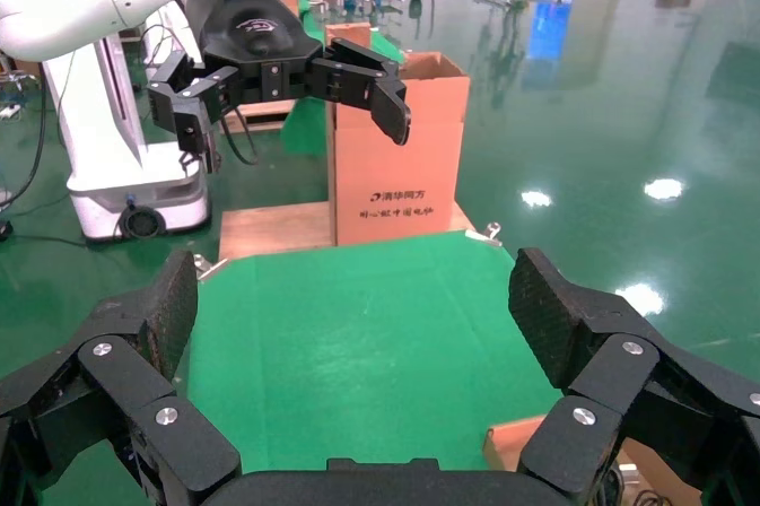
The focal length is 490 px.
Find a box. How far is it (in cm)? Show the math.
Location: (393, 181)
Edge pixels: (330, 150), (460, 145)
Apparent size = √((460 − 330)² + (150 − 145)²) = 130 px
Actual size ≈ 38.3 cm
Distance from the camera = focal length × actual size / apparent size = 490 × 38.3 / 130 = 144.4 cm
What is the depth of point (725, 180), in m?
2.202
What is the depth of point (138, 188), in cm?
201.4
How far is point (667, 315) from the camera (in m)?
1.573
